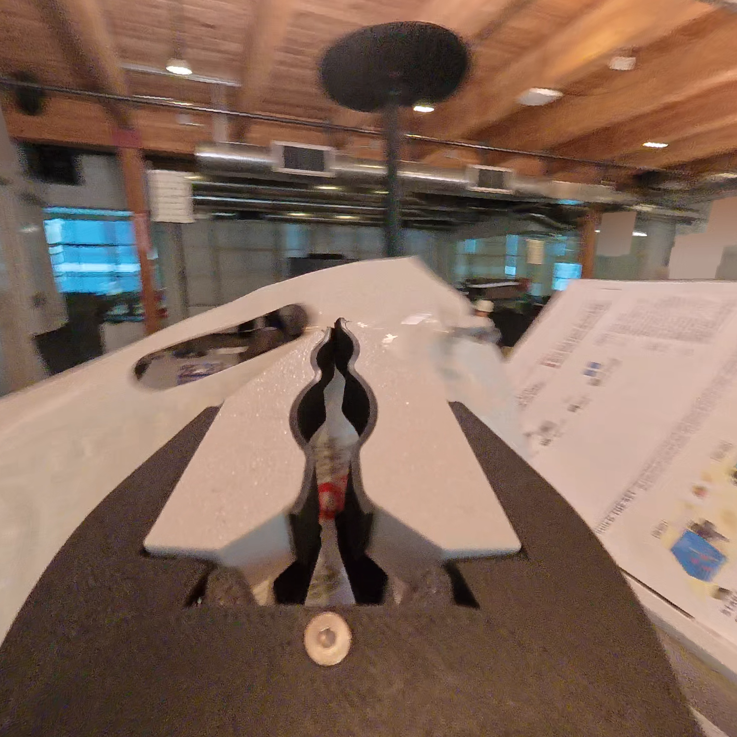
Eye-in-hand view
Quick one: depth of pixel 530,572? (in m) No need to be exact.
0.06 m
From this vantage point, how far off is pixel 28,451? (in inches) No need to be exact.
5 in
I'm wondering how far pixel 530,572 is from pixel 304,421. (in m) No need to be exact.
0.06 m
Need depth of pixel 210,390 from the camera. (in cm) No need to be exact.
14 cm
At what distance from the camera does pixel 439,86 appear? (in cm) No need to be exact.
112 cm
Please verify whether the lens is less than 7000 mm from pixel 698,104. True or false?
true
